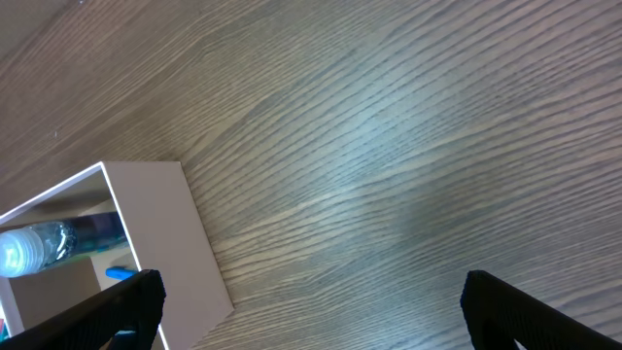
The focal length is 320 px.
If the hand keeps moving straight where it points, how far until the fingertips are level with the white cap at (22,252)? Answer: 15.0cm
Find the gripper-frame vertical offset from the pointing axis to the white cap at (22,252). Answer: 10.8cm down
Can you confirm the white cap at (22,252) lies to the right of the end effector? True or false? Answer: false
